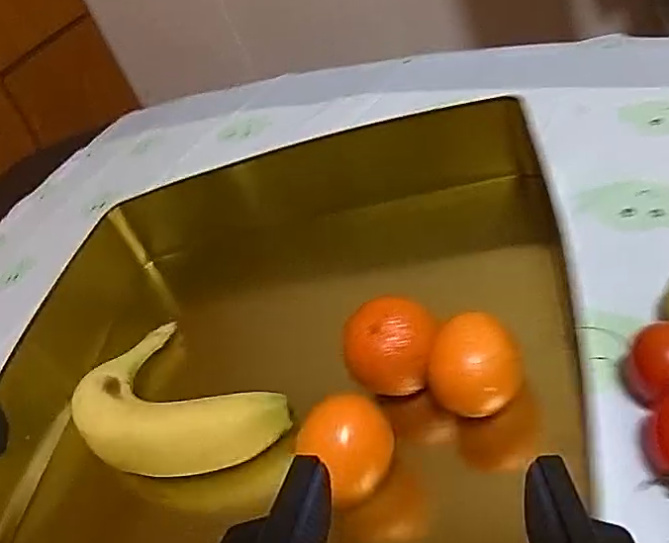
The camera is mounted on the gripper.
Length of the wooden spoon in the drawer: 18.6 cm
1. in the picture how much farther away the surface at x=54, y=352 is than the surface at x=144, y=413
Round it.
Roughly 8 centimeters
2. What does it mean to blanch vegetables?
Boil briefly, then cool in ice water.
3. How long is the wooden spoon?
The wooden spoon is 18.6 cm long.
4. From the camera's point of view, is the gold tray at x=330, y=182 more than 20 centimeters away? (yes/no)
Yes
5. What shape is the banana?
The banana is long and curved, with a sharp bend near its stem.
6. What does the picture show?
It shows a gripper reaching over a gold-coloured tray that holds a banana and three orange fruits.
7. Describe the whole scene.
A shiny gold-coloured tray holding a banana and three round orange fruits sits on a white cloth with pale green patterns. Some round red items are partly visible at the right edge, and two dark gripper fingertips reach in from the bottom. Brown wooden panels and a pale surface can be seen in the background.
